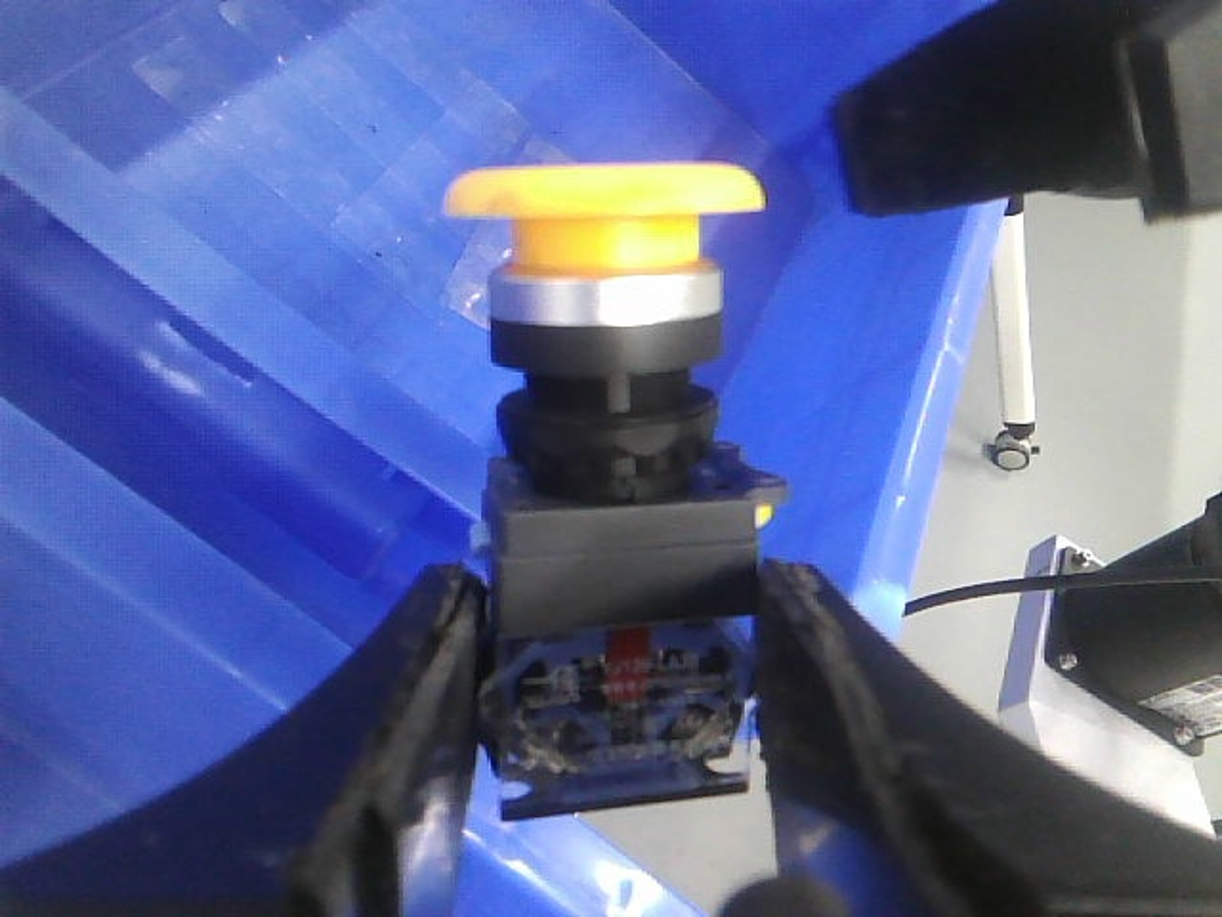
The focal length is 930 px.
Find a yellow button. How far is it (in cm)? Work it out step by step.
Position in the image: (613, 218)
Opposite edges: (603, 165), (606, 274)
Apparent size = sqrt((606 - 603)**2 + (274 - 165)**2) = 109 px
Actual size ~ 1.2 cm
Distance from the camera = focal length * actual size / apparent size = 930 * 1.2 / 109 = 10.2 cm
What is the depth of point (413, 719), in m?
0.09
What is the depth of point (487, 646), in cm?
11.7
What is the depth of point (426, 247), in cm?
42.1
